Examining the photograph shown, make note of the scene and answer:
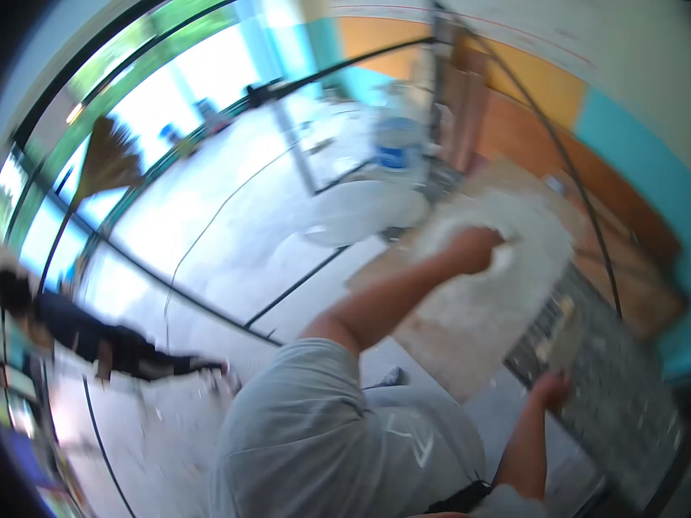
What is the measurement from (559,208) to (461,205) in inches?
14.23

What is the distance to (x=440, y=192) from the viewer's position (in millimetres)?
783

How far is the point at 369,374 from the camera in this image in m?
1.27

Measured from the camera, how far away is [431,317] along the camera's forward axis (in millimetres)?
603

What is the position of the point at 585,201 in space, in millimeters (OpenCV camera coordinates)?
(695, -176, 521)

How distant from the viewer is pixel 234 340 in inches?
60.84

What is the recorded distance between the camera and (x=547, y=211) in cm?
64.1

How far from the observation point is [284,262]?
183.8 centimetres

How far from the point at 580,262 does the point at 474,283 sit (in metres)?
0.40

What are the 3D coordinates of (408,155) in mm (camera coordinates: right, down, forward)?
(175, -296, 702)

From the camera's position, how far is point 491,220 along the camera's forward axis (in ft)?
2.21

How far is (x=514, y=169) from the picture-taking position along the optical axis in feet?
2.42

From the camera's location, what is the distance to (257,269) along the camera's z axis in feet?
6.11

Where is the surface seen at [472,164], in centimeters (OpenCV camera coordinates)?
(85.4, -65.4, 158.2)

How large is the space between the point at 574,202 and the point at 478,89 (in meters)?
0.93

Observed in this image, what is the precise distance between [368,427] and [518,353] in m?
0.51
